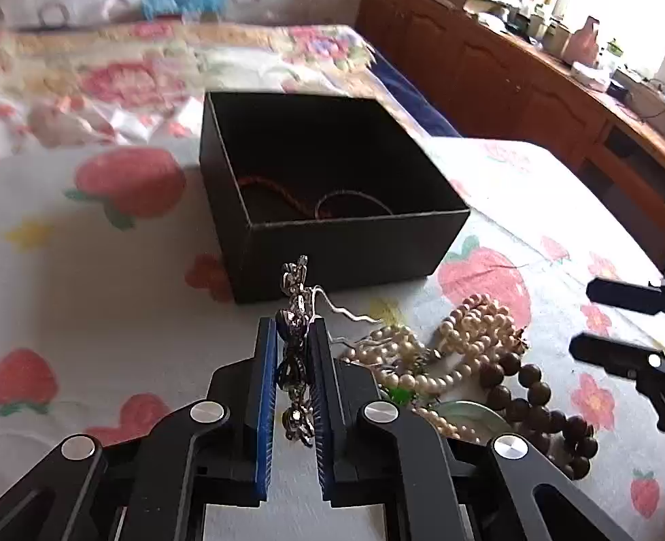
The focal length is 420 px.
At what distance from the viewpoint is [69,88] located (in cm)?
76.7

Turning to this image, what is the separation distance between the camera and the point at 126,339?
0.177 m

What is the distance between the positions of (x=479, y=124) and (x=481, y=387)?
1554 mm

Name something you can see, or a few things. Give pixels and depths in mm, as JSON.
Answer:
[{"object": "sheet", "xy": [23, 255], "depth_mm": 185}]

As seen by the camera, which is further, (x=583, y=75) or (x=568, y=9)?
(x=568, y=9)

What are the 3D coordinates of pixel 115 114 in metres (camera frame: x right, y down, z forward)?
(-0.423, -0.299, 0.697)

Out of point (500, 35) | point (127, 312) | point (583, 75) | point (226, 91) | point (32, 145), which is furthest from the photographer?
point (500, 35)

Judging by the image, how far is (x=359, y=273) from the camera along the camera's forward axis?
22.4cm

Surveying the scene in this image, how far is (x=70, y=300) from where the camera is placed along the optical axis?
0.588ft

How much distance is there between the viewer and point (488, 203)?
1.124 ft

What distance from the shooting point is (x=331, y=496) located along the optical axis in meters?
0.066

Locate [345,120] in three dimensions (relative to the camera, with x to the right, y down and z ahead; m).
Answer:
(0.011, -0.107, 0.286)

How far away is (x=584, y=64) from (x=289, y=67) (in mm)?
1148

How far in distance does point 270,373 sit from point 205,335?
114 mm

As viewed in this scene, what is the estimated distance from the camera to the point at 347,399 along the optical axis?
84 millimetres

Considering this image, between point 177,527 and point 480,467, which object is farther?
point 480,467

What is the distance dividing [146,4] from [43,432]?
1971mm

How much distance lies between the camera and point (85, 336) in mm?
171
